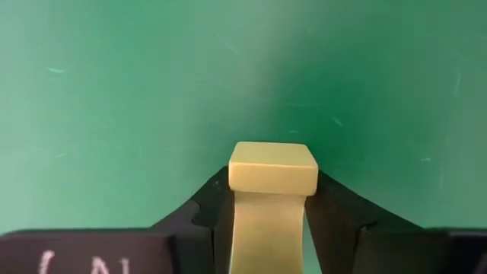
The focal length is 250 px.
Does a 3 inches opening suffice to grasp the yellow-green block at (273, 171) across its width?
yes

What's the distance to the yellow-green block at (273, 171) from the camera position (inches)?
It's 3.2 inches away.

